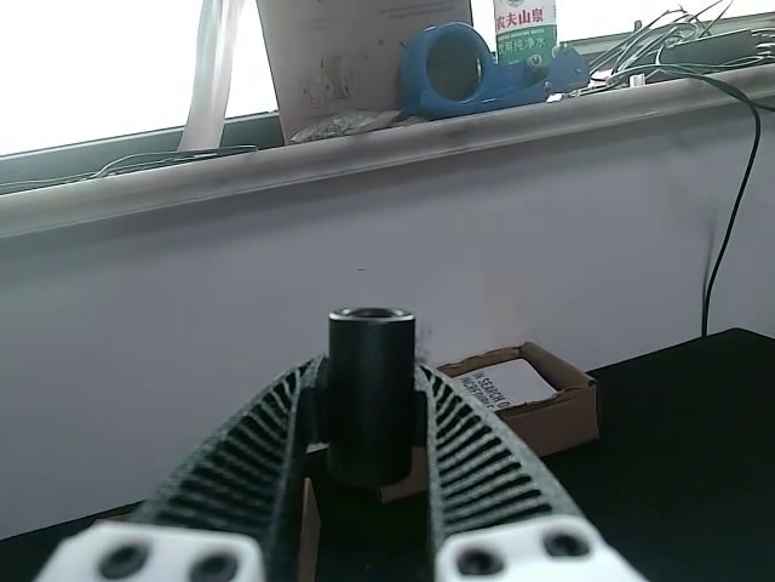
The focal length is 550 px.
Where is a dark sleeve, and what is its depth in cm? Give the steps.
Pixel: (371, 347)
Opposite edges: (362, 486), (375, 309)
Span in the image = sqrt((375 - 362)**2 + (486 - 309)**2) = 177 px
Real span ~ 4.1 cm
Depth = focal length * real span / span in the image = 550 * 4.1 / 177 = 12.7 cm
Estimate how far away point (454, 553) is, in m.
0.076
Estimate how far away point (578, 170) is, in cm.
52.7
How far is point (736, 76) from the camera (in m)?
0.521
